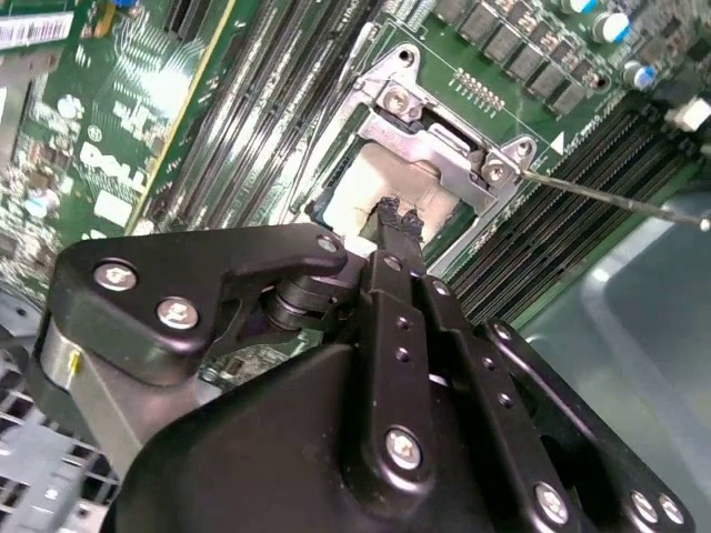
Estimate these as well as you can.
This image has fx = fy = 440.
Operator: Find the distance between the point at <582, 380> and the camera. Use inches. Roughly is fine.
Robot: The range from the camera to the point at <582, 380> is 7 in.
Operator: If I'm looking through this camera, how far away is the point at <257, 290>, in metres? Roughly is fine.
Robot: Seen from the camera, the point at <257, 290> lies at a depth of 0.10 m.
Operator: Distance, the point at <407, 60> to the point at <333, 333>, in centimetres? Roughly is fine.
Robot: Measured in 3D, the distance from the point at <407, 60> to the point at <333, 333> is 10 cm.
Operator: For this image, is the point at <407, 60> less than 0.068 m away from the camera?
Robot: no
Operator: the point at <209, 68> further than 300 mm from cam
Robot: no
